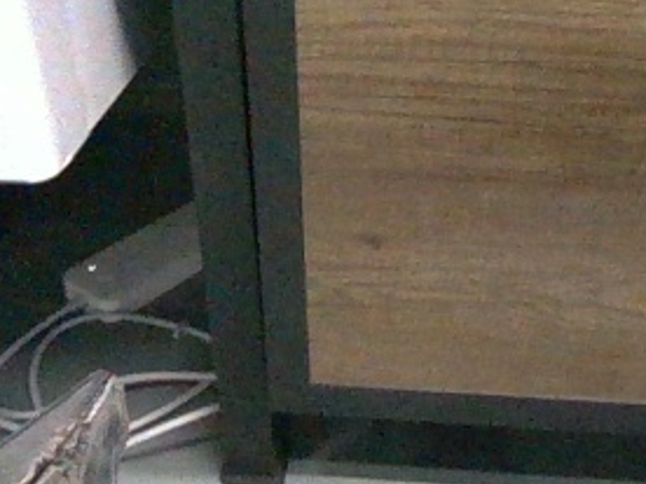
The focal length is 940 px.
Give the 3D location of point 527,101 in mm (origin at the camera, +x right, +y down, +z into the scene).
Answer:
(116, -79, 516)

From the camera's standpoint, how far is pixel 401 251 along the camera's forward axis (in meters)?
0.593

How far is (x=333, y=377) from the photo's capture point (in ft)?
2.219

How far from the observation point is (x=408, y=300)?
0.617 m

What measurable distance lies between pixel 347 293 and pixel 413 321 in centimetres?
4.9

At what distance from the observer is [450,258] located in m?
0.589

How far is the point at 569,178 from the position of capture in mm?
541

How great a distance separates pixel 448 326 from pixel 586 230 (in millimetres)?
119

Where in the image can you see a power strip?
(136, 263)

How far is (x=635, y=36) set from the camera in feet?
1.585

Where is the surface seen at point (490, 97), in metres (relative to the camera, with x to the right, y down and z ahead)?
(0.094, -0.082, 0.518)

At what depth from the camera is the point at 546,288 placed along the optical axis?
0.592m

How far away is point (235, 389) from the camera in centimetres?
71.0

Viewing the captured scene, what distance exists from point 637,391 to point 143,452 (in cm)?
40.3

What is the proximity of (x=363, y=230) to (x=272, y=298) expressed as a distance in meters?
0.089
